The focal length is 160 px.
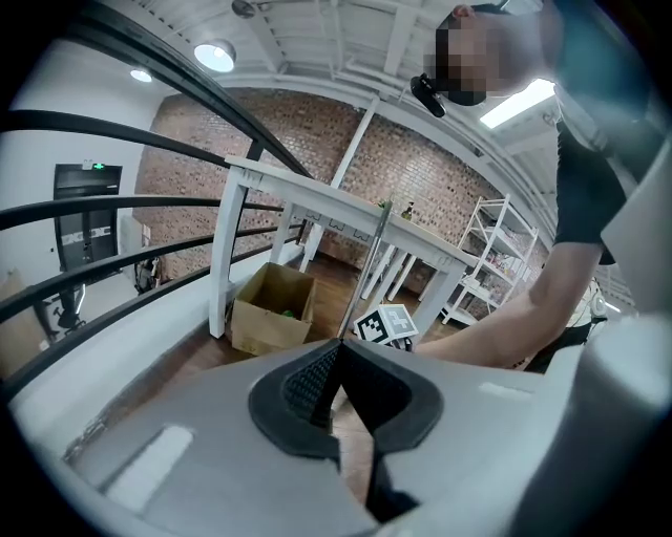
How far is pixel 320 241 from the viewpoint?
228.5 centimetres

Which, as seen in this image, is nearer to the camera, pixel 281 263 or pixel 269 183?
pixel 269 183

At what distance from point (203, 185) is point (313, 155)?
6.795ft

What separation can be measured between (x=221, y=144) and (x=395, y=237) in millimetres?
3308

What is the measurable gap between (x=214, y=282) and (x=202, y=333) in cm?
30.5

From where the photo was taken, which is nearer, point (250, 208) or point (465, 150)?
point (250, 208)

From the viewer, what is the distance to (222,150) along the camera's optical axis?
1955 millimetres

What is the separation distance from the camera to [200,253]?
2.484 m

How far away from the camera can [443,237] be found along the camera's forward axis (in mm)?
2139

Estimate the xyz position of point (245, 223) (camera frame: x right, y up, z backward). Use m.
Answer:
(-1.517, 0.670, -2.301)

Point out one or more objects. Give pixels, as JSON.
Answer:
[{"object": "slanted broom handle", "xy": [363, 273]}]

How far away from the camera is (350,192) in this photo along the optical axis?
2.070 meters

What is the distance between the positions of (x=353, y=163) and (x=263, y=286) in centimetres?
197.5

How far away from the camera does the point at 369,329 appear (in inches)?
10.06

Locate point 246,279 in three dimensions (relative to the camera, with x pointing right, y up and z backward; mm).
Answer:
(-609, -94, -951)

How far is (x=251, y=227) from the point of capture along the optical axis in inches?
90.93

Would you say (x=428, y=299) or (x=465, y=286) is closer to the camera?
(x=428, y=299)

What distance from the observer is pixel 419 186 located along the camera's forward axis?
1.973 meters
